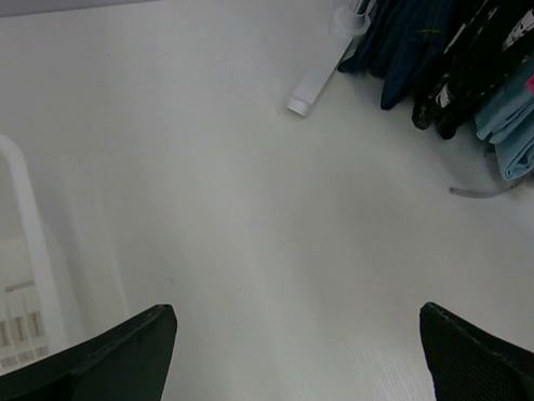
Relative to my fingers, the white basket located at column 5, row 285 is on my left.
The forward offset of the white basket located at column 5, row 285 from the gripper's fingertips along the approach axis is 16 centimetres.
